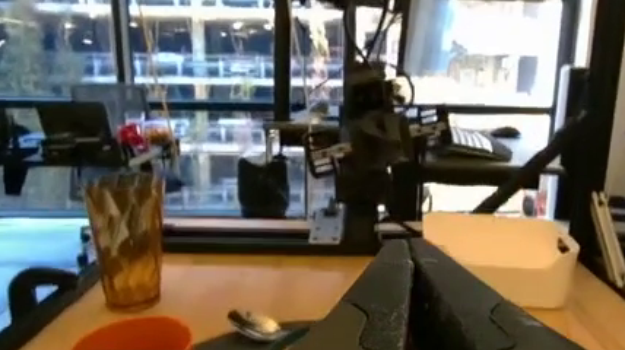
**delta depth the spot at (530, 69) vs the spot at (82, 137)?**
The range offset of the spot at (530, 69) beyond the spot at (82, 137) is 127 centimeters.

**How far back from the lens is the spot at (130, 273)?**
As far as I can tell, the spot at (130, 273) is 58 centimeters from the camera.

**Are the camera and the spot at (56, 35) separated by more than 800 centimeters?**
Nope

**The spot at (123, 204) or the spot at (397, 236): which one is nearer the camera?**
In the depth comparison of the spot at (123, 204) and the spot at (397, 236), the closer one is the spot at (123, 204).

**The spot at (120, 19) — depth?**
Seen from the camera, the spot at (120, 19) lies at a depth of 343 centimeters.

